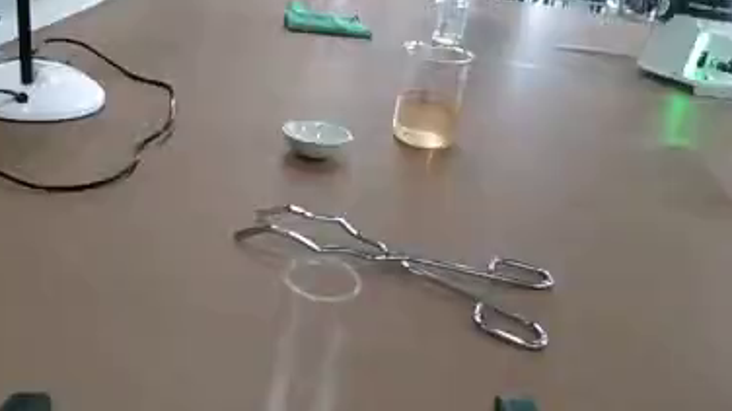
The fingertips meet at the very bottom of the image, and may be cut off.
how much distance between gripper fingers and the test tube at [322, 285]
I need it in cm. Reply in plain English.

Straight-line range from the fingertips to the test tube at [322, 285]: 8.1 cm.

